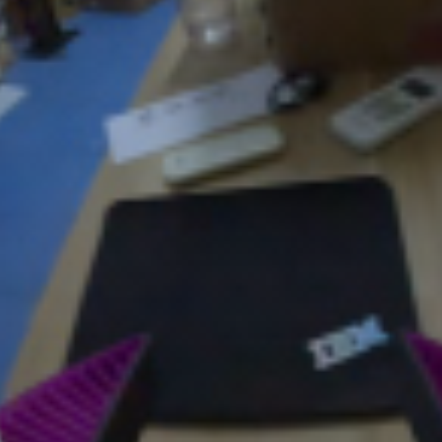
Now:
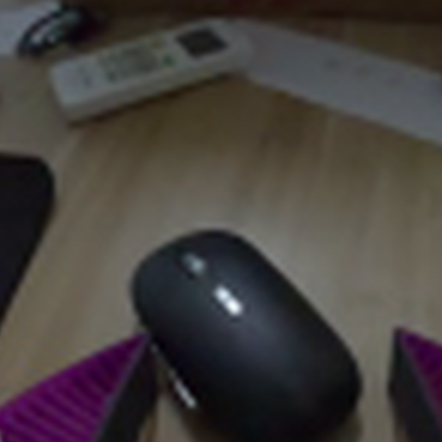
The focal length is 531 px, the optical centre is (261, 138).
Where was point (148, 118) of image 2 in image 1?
[410, 142]
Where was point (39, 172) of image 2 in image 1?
[376, 185]
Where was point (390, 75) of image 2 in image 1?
out of view
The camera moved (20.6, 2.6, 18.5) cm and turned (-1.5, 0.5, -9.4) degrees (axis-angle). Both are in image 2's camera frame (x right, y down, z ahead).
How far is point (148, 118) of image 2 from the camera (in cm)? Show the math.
Same point in image 1: (410, 142)
Lens distortion: small
With the camera's turn undone = (410, 142) rotated by (1.5, -0.5, 9.4) degrees = (403, 152)
Disparity in x = 403 - 148 = 255 px
Pixels from centre = 403 - 261 = 142 px
Depth = (focal length · move right - pixels from centre · move ahead) / disparity = (531 · 20.6 - 142 · 18.5) / 255 = (10938.6 - 2627) / 255 = 8311.6 / 255 = 32.6 cm
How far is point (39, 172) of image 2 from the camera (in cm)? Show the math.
Same point in image 1: (376, 185)
Lens distortion: too large to triangulate
Depth by eye ≈ 26.5 cm
